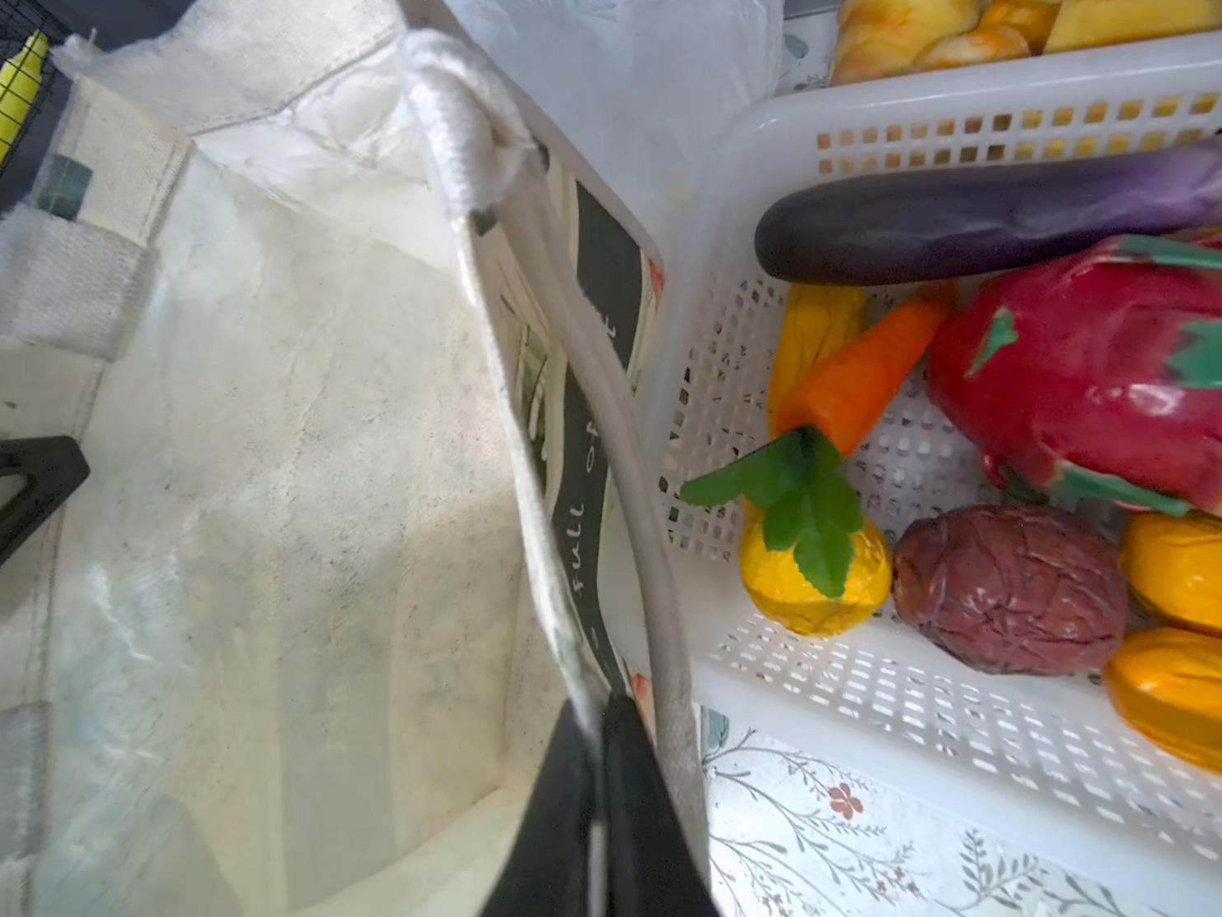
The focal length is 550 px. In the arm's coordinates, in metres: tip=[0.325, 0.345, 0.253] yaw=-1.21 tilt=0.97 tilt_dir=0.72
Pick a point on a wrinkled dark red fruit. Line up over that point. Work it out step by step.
Wrinkled dark red fruit: at (1006, 576)
Going straight down, the gripper lands at: (764, 694)
Error right in the picture ~ 0.089 m
Error up in the picture ~ 0.037 m
Picture right, in the arm's axes = (cos(yaw), sin(yaw)) = (cos(-1.21), sin(-1.21)) = (0.353, -0.936)
Picture up, in the arm's axes = (-sin(yaw), cos(yaw)) = (0.936, 0.353)
Move = error right * picture right + error up * picture up = 0.089 * (0.353, -0.936) + 0.037 * (0.936, 0.353) = (0.066, -0.070) m
Goal = tip + move = (0.325, 0.345) + (0.066, -0.070) = (0.391, 0.275) m
Length of the move = sqrt(0.066**2 + (-0.070)**2) = 0.096 m
Lined up before the move (within 0.02 m)? 0.096 >= 0.02, so no
